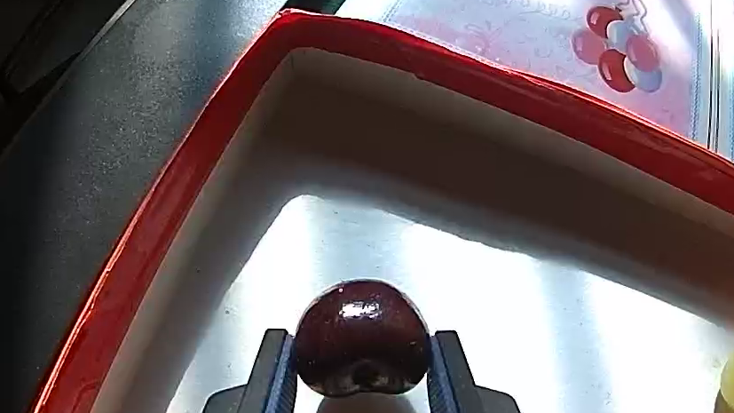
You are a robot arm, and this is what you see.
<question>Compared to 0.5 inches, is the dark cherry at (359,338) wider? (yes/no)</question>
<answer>yes</answer>
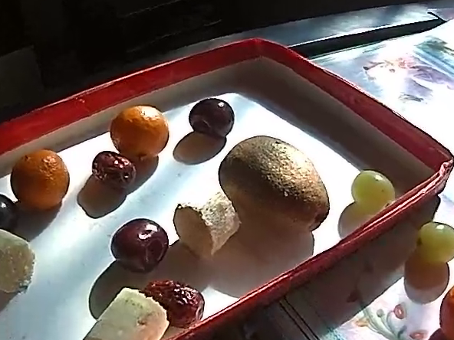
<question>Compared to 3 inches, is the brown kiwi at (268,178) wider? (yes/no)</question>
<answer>no</answer>
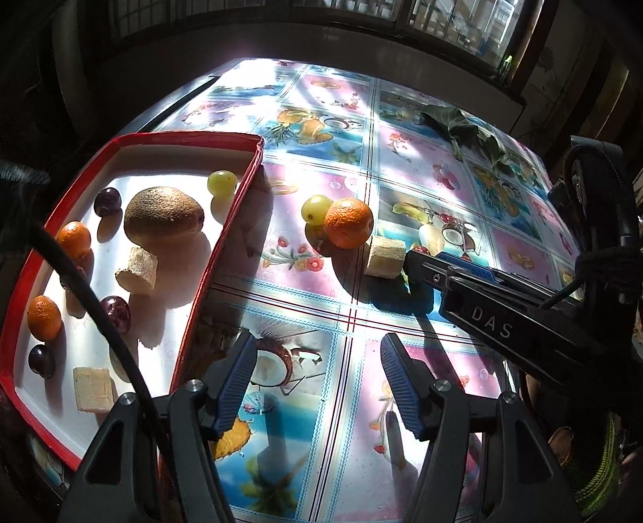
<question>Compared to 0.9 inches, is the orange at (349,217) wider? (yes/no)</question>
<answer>yes</answer>
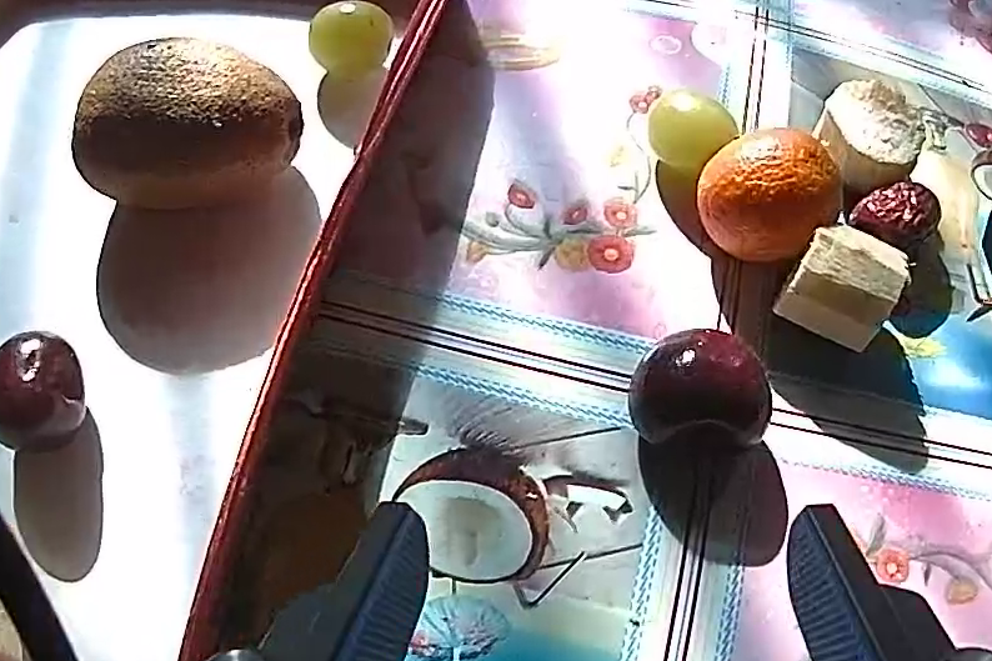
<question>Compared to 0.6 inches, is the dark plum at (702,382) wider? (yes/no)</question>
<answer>yes</answer>
